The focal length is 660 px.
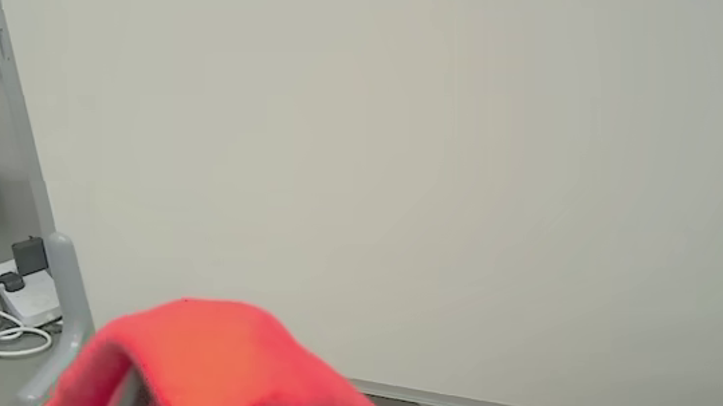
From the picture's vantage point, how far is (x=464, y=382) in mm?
794

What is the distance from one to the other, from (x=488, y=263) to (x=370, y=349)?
175 mm

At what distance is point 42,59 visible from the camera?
717 millimetres

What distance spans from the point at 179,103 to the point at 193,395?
672 mm

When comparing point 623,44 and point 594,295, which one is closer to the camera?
point 623,44

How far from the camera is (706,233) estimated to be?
67.8cm

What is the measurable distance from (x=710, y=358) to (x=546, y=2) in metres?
0.38

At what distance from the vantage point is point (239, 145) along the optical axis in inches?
28.30

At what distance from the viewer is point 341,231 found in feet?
2.43

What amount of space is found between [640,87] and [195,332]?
0.61m

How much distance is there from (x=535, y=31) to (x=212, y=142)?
0.32 meters

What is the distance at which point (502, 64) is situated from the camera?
0.65m

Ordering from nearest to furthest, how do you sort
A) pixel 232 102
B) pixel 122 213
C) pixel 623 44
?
1. pixel 623 44
2. pixel 232 102
3. pixel 122 213

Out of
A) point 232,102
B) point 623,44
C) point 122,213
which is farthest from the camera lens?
point 122,213

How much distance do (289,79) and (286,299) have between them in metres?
0.26

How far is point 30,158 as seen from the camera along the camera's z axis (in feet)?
2.55

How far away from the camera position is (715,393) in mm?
744

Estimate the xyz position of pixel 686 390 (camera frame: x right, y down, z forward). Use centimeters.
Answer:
(32.1, 19.4, 74.8)

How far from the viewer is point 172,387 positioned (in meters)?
0.08

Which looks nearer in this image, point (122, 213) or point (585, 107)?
point (585, 107)

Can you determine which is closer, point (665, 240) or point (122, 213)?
point (665, 240)

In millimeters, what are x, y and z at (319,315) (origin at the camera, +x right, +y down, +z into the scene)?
(-48, 135, 793)

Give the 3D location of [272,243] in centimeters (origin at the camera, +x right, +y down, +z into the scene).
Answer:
(-10.1, 4.6, 76.3)
